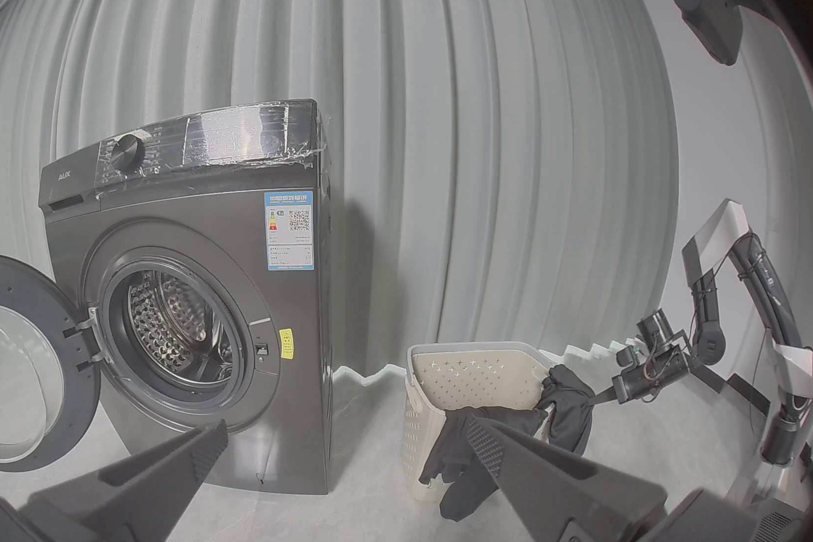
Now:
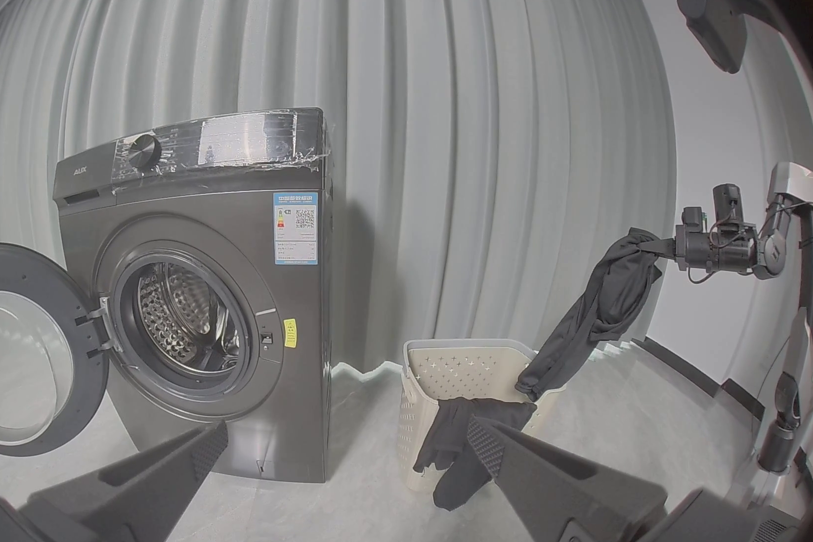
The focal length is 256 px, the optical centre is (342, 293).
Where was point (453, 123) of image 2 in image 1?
[454, 119]
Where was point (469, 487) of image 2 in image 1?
[477, 496]
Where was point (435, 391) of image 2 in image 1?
[441, 398]
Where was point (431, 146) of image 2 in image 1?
[431, 143]
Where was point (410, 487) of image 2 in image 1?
[416, 497]
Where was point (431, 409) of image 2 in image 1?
[438, 420]
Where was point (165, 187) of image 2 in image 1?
[150, 189]
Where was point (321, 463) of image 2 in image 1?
[323, 475]
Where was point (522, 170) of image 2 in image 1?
[525, 167]
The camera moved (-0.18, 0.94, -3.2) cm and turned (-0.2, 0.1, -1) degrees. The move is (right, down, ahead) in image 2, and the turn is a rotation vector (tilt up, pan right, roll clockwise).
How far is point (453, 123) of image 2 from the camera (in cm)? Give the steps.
Match in image 1: (454, 119)
Lens distortion: too large to triangulate
Depth ~ 79.6 cm
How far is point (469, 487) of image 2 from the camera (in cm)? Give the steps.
Match in image 1: (477, 496)
Lens distortion: too large to triangulate
Depth ~ 46.5 cm
